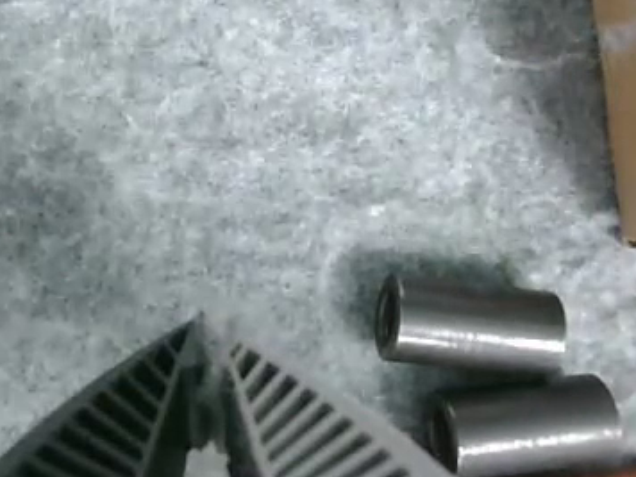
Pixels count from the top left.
**Tell me how far into the scene the spot at pixel (8, 140) sits, measured from the camera.**
156 mm

**Can you tell how far the spot at pixel (620, 290) is from the camera?**
180 mm

**Range to the spot at pixel (406, 217)?**
172 mm

**Give me the range from the camera to the spot at pixel (538, 199).**
178 mm

**Tell me if the spot at pixel (129, 158) is nearer to the camera than 320 mm. Answer yes or no.**
yes

**Guess how far the spot at pixel (574, 104) is from the lens.**
182 mm

